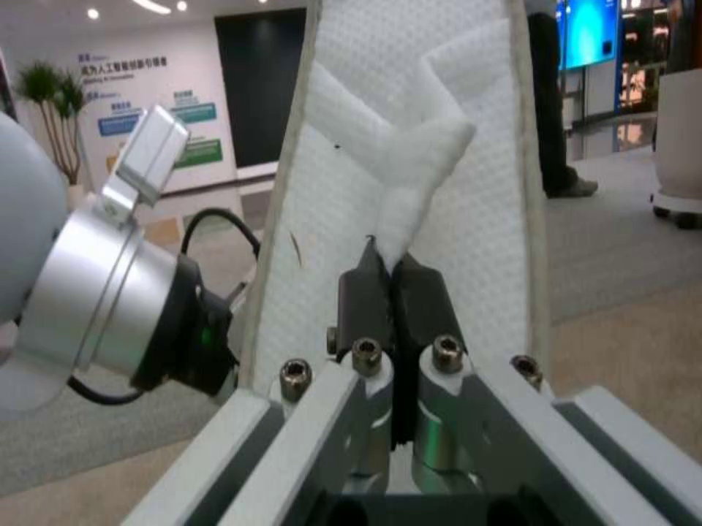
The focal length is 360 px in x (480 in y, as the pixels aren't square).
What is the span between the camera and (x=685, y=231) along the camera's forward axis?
5.170 ft

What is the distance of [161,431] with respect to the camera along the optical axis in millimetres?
893

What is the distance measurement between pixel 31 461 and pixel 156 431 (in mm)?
315

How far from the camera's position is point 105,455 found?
85.3 centimetres

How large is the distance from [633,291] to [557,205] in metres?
1.269

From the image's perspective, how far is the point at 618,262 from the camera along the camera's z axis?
1382mm

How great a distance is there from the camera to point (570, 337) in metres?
0.962

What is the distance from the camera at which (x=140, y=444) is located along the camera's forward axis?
862 millimetres

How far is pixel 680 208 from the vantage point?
1.606 metres

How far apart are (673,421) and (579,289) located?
1.989 feet

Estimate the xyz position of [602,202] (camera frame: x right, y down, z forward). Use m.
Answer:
(1.585, -0.280, 2.217)

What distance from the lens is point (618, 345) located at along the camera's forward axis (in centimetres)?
89.8

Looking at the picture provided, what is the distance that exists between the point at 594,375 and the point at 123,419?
1204 mm

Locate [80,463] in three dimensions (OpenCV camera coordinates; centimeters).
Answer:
(-64.9, 36.4, 84.5)

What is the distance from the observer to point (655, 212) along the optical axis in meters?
1.795

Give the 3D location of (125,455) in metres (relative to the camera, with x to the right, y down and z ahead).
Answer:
(-0.537, 0.347, 0.840)

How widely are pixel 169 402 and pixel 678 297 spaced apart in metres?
1.539
